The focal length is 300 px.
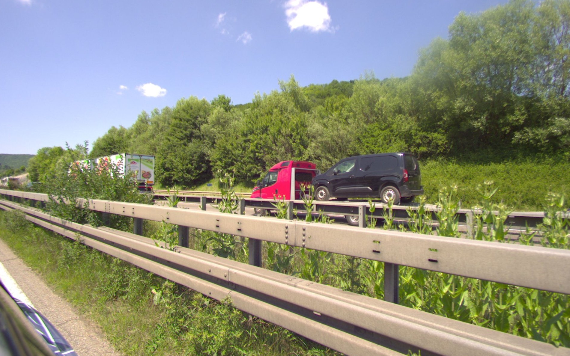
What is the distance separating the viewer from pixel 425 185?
9.57 m

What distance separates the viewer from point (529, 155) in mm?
20244

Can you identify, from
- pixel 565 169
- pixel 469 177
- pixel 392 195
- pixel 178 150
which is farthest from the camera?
pixel 178 150

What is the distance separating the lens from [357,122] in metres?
28.4

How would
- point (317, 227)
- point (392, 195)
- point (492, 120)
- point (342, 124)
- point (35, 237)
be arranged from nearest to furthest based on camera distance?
point (392, 195)
point (35, 237)
point (317, 227)
point (492, 120)
point (342, 124)

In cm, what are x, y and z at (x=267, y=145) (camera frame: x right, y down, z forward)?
(-177, -325, 3051)

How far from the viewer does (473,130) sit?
23.4 meters

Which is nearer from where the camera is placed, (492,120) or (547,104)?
(547,104)

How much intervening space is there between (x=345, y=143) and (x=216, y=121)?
20915mm

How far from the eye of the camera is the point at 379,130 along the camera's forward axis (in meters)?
28.1

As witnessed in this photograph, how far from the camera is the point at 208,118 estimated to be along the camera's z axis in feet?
151

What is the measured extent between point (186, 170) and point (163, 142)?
12.4 m

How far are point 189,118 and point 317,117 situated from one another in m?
22.2

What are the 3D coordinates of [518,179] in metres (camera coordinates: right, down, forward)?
(14.48, 0.08, 18.77)

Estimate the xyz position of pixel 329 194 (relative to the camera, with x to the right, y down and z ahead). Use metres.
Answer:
(1.80, 0.66, 12.14)

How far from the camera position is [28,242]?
661cm

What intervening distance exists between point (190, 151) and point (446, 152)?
31619 millimetres

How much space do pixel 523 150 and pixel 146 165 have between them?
28.5 m

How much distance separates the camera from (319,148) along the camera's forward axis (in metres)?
27.9

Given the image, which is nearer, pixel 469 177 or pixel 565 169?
pixel 469 177

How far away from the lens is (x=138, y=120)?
62945 millimetres

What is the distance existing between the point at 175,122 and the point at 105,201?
149ft

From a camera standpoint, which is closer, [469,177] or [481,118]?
[469,177]
